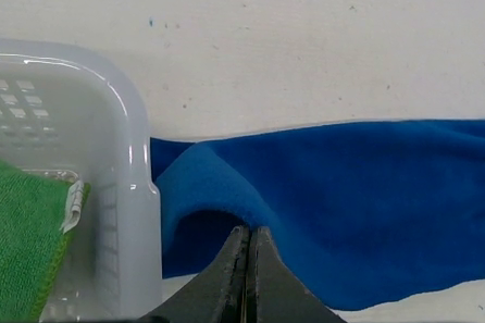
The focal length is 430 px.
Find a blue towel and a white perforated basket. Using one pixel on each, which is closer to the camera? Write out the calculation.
Blue towel: at (382, 212), depth: about 30.8 cm
White perforated basket: at (44, 107), depth: about 20.2 cm
Comparison: 20.2 < 30.8
Answer: white perforated basket
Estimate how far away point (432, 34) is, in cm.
36.1
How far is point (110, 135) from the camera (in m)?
0.19
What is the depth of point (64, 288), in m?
0.25
